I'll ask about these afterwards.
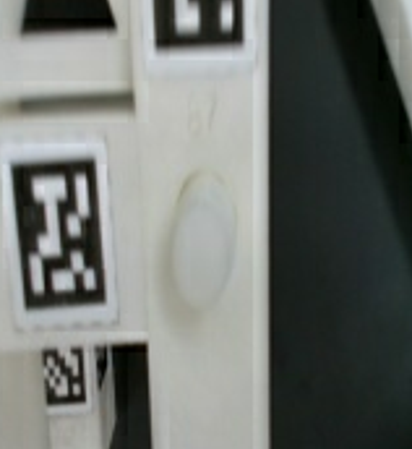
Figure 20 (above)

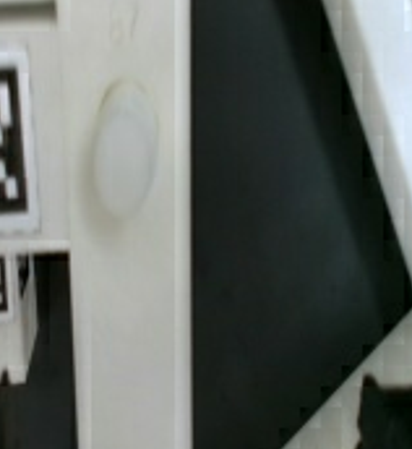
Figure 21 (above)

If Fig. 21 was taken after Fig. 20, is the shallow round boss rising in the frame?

yes

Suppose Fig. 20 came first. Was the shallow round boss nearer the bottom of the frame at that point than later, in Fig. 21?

yes

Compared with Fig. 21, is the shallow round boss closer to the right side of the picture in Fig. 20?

yes

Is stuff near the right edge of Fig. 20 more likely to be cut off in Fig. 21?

no

